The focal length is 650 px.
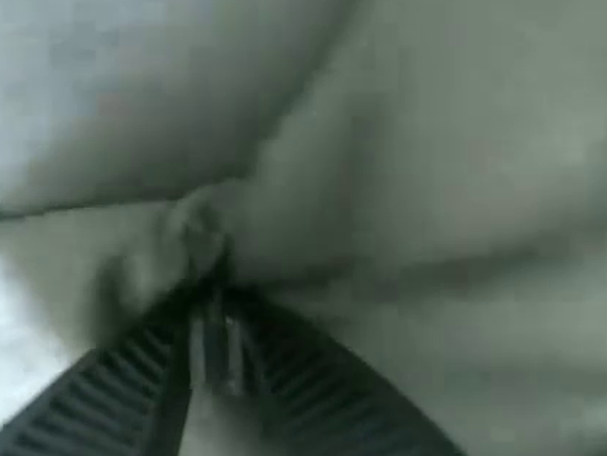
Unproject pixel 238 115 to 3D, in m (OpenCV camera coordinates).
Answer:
(-0.011, -0.019, 0.112)

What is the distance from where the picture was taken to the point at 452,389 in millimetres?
140

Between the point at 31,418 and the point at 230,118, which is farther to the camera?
the point at 230,118

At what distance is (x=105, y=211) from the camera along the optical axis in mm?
116

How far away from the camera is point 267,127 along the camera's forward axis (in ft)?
0.370

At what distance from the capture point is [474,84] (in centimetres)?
11.1

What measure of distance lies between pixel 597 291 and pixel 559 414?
0.101ft

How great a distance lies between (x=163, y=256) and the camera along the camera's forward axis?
0.120 metres

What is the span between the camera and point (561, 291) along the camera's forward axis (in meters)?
0.131

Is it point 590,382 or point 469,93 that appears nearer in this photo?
point 469,93

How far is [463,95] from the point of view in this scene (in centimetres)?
11.2

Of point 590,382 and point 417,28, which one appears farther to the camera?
point 590,382

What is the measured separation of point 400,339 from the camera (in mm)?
133

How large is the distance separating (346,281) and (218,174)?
32 mm

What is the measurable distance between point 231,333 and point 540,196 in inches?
2.39

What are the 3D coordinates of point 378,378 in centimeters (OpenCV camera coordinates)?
(1.1, 2.2, 10.1)

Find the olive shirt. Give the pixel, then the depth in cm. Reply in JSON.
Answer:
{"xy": [491, 128], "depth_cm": 11.4}

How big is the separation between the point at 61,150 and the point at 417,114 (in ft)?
0.203
